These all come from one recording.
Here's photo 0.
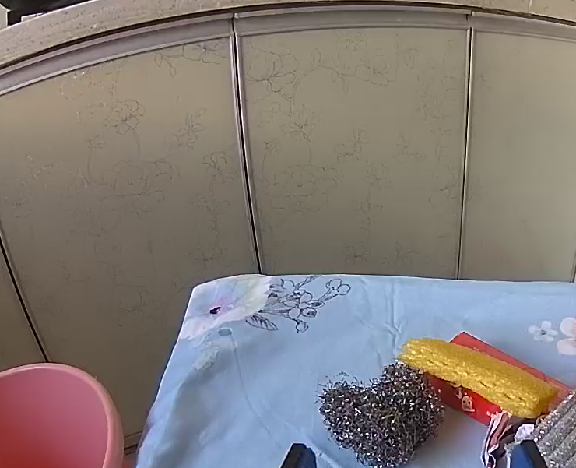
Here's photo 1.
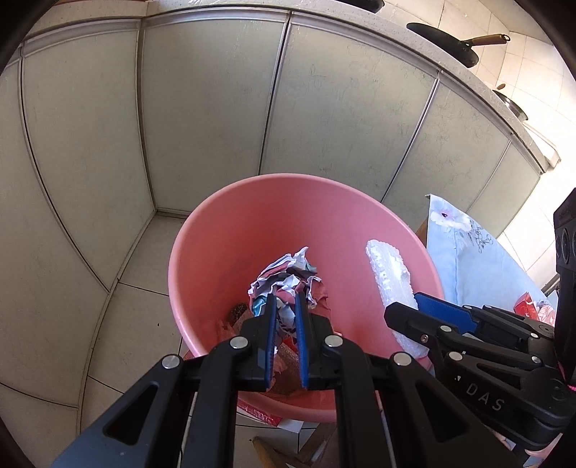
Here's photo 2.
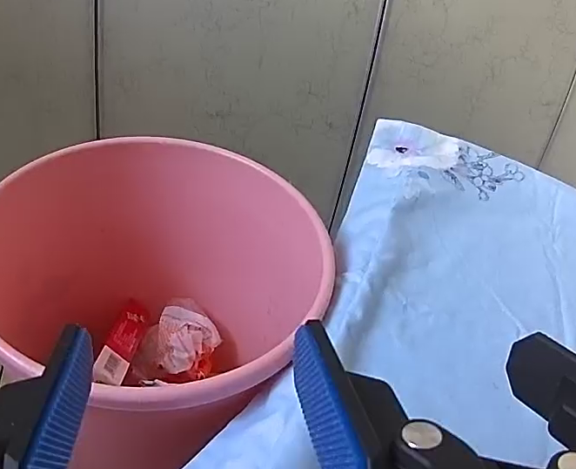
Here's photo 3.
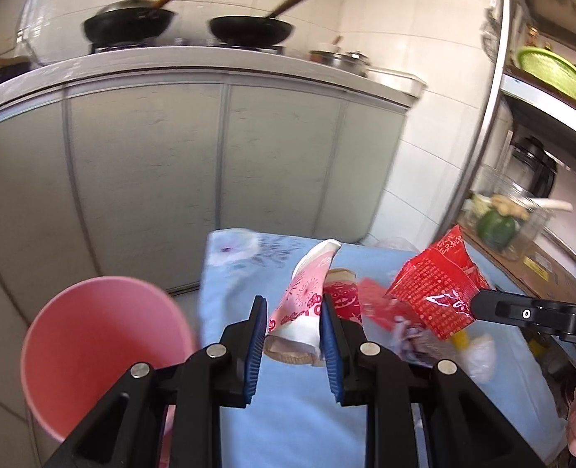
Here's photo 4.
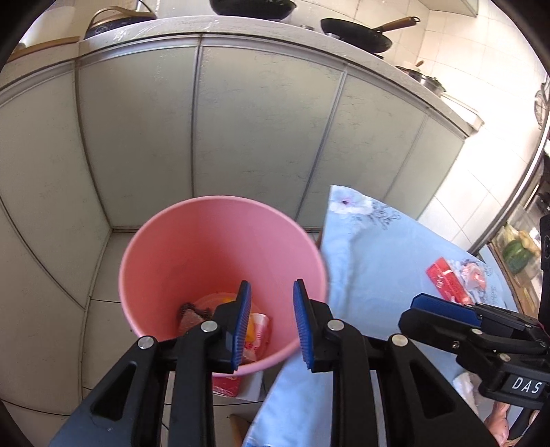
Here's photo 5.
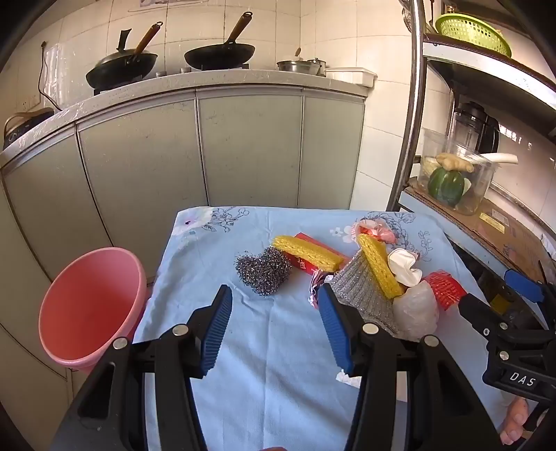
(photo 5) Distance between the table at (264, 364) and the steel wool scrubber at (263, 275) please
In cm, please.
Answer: Estimated: 9.7 cm.
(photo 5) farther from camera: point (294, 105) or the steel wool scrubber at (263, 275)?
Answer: I'd go with point (294, 105).
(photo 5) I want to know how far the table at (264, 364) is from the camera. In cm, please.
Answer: Close to 18.1 cm.
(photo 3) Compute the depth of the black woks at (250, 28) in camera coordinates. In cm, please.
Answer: Depth: 61.1 cm.
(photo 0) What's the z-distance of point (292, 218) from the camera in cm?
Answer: I'd estimate 76.9 cm.
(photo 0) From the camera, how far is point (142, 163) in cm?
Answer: Looks like 66.7 cm.
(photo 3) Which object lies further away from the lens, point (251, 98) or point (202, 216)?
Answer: It would be point (202, 216).
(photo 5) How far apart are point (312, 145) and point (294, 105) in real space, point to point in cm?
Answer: My estimate is 19.1 cm.
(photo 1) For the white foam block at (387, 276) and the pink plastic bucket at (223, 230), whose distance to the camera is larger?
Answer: Probably the pink plastic bucket.
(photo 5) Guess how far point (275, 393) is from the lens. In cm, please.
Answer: Roughly 15.6 cm.
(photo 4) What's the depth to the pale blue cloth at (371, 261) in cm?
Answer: About 26.8 cm.
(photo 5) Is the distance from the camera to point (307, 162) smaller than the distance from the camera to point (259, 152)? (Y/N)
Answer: N.
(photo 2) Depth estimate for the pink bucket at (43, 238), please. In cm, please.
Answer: The camera is 35.9 cm from the pink bucket at (43, 238).
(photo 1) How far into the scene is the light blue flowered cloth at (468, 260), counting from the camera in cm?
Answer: 21.1 cm from the camera.
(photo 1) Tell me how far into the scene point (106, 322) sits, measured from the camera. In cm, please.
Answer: 45.8 cm, roughly.
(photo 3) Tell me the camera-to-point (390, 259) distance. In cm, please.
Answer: Approximately 40.3 cm.
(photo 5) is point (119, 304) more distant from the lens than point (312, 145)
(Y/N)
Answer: N.
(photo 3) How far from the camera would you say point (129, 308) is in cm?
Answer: It's 28.3 cm away.
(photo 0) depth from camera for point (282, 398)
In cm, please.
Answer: I'd estimate 29.5 cm.
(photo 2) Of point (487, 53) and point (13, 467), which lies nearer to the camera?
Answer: The nearer one is point (13, 467).
